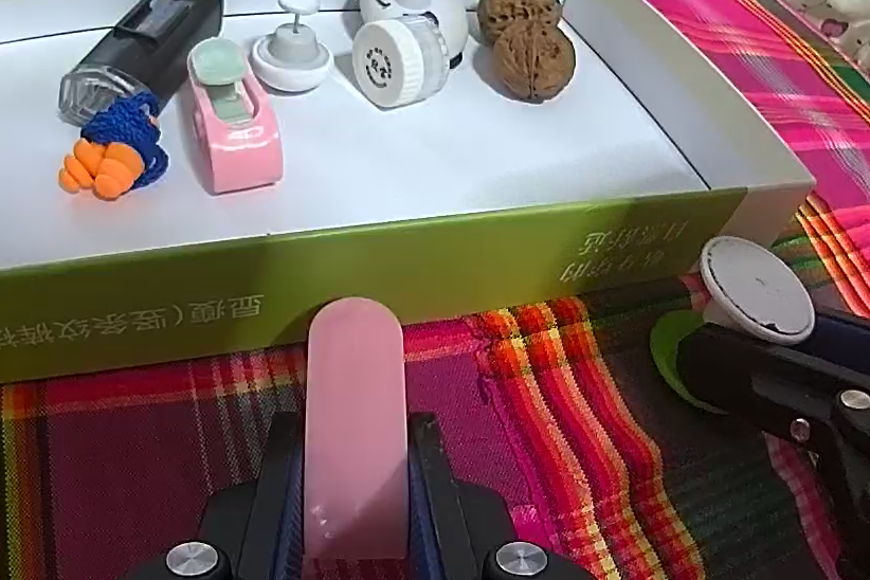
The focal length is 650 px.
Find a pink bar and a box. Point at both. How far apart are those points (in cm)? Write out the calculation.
Pink bar: pixel (356, 417), depth ≈ 10.9 cm
Box: pixel (100, 338), depth ≈ 11.9 cm
Difference across the image ≈ 5.1 cm
Depth difference = 11.9 - 10.9 = 1.0 cm
Straight-line distance = √(difference across the image² + depth difference²) = √(5.1² + 1.0²) = 5.2 cm
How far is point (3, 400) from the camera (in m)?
0.123
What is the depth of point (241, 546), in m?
0.081
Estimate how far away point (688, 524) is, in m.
0.124
